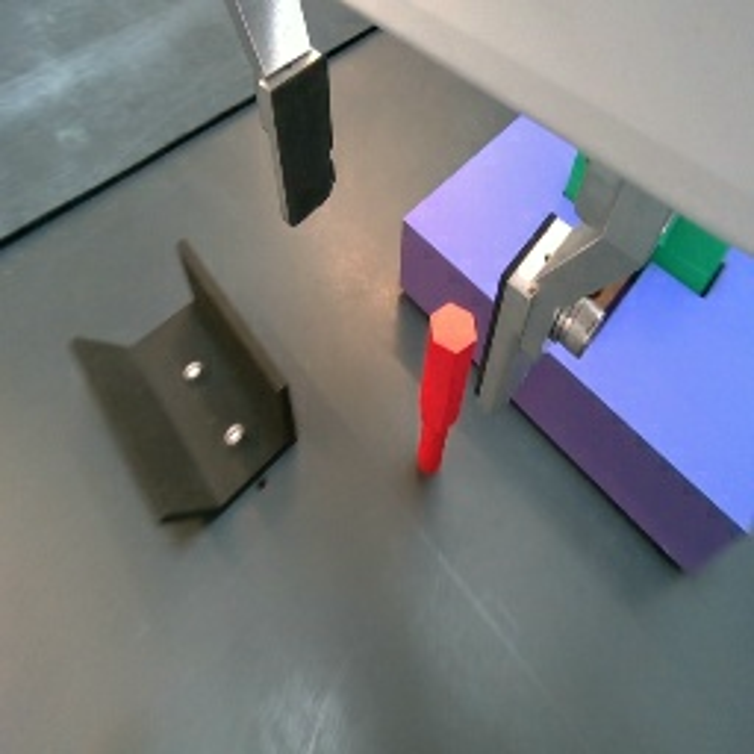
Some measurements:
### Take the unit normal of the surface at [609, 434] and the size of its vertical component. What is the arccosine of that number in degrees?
89°.

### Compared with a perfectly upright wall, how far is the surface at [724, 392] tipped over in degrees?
90°.

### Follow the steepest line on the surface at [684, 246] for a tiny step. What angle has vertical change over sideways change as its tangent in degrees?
84°.

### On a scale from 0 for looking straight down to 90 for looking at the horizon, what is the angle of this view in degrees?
35°.

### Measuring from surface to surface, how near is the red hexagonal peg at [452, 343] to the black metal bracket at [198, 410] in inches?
2.9 in.

